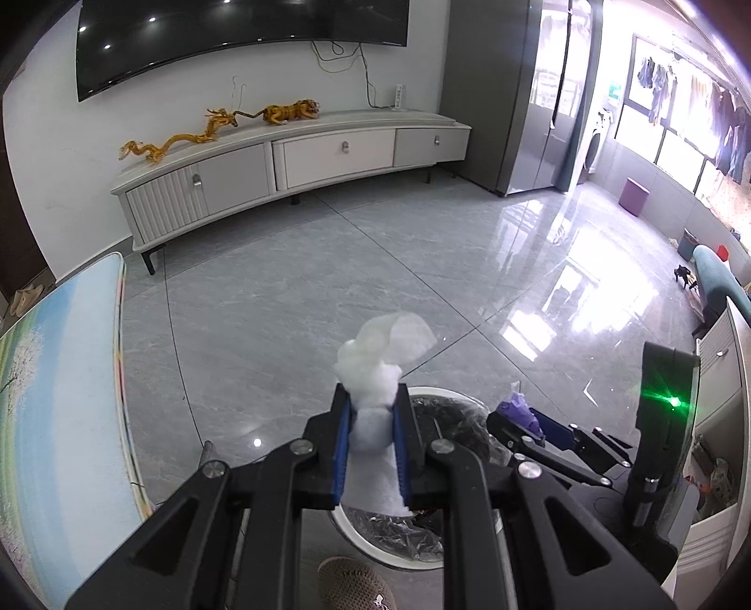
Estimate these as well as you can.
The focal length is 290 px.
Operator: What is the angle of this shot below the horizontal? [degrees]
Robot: 46
